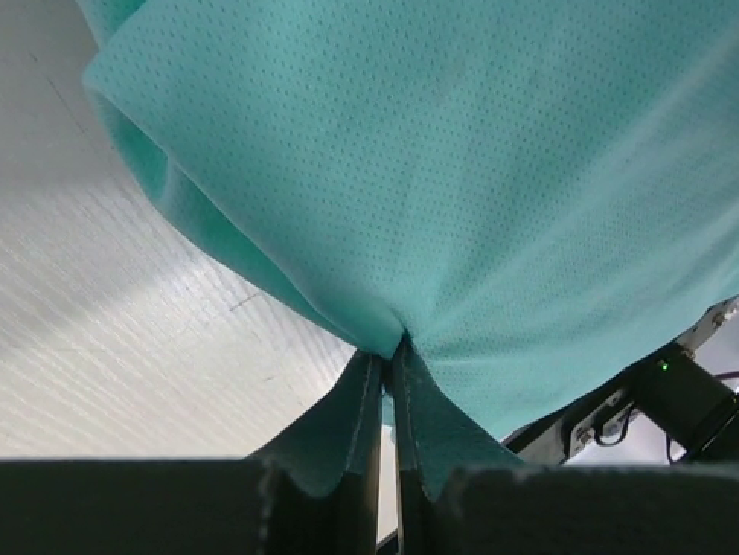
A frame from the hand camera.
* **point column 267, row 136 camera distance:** 4 inches.
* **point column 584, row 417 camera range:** 19 inches.
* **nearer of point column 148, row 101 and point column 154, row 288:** Point column 148, row 101.
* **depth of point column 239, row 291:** 8 inches.
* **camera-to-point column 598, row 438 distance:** 21 inches.
